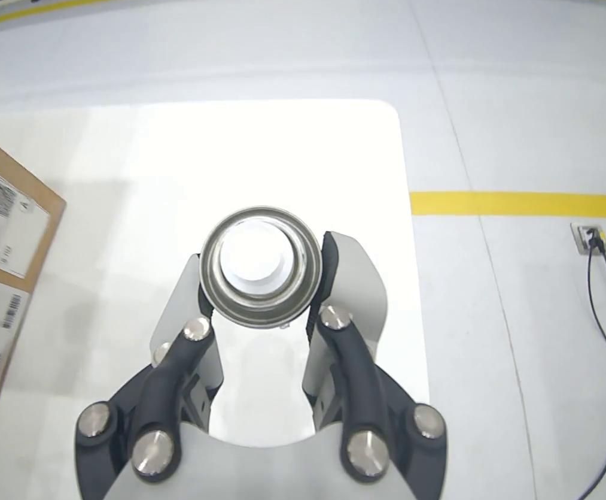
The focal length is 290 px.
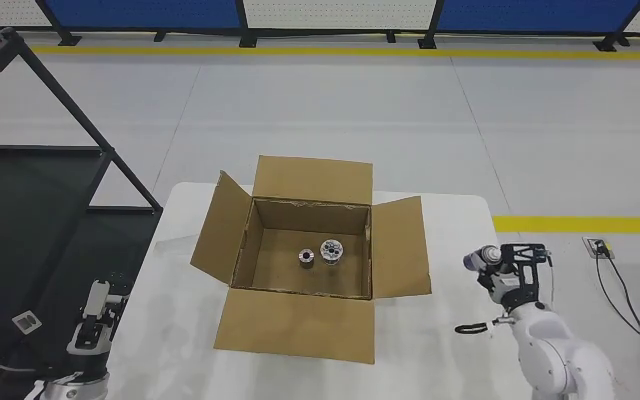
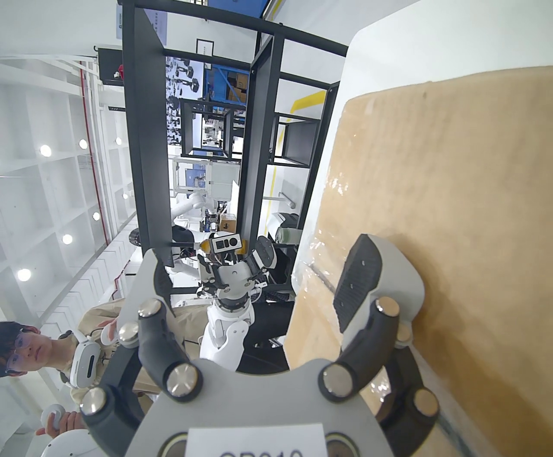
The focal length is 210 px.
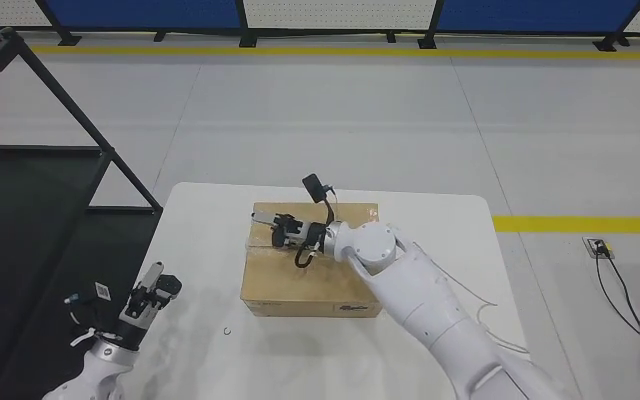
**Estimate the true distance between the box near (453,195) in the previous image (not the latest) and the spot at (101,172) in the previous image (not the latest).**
about 5.584 m

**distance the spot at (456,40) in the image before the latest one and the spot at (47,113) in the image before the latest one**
about 5.307 m

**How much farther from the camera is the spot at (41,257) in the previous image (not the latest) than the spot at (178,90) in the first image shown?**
2.238 m

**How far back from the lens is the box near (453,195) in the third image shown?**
about 0.071 m

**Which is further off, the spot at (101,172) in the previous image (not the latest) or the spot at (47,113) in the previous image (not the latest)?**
the spot at (101,172) in the previous image (not the latest)

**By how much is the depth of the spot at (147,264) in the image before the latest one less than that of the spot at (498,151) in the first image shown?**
1.006 m

